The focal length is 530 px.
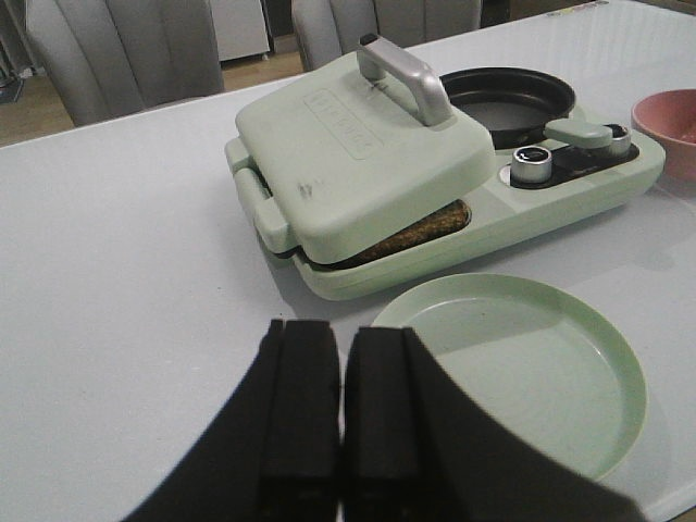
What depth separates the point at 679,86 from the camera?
71.6cm

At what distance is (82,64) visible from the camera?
1494mm

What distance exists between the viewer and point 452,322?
416 mm

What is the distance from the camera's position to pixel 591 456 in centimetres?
32.2

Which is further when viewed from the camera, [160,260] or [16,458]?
[160,260]

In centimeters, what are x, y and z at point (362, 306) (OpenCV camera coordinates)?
(1.1, 5.8, 44.4)

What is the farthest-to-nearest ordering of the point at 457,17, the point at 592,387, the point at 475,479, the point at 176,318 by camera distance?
1. the point at 457,17
2. the point at 176,318
3. the point at 592,387
4. the point at 475,479

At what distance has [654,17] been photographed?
3.115 feet

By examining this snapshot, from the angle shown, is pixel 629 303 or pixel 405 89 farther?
pixel 405 89

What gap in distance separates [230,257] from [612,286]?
343mm

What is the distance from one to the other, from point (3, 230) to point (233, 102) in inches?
14.74

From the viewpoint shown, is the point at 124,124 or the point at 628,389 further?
the point at 124,124

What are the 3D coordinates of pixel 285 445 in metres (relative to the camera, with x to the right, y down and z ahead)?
(-0.009, 0.030, 0.078)

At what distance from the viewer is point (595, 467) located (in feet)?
1.036

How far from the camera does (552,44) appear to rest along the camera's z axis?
89.9 centimetres

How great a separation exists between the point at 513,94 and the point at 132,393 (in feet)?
1.645

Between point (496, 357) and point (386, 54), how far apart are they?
0.260m

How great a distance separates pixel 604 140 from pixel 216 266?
357 mm

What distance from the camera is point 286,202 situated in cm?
41.5

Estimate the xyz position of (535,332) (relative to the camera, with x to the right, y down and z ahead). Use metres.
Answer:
(0.140, 0.071, 0.402)

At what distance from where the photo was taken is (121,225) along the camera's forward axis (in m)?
0.592

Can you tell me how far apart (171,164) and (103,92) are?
105.7 cm

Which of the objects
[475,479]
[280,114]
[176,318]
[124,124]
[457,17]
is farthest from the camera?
[457,17]
